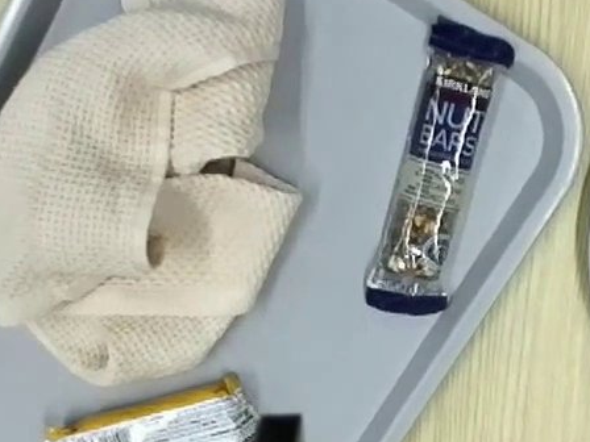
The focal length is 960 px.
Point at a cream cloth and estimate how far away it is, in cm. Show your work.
Position in the image: (119, 247)
Edge pixels: (23, 80), (278, 245)
Size in pixels = √((278 - 23)² + (245 - 80)²) = 304 px
True size ≈ 15.3 cm
Distance = focal length · true size / size in pixels = 960 · 15.3 / 304 = 48.3 cm
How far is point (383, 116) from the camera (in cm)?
52.8
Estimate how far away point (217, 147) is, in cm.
48.4
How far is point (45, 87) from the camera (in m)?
0.479
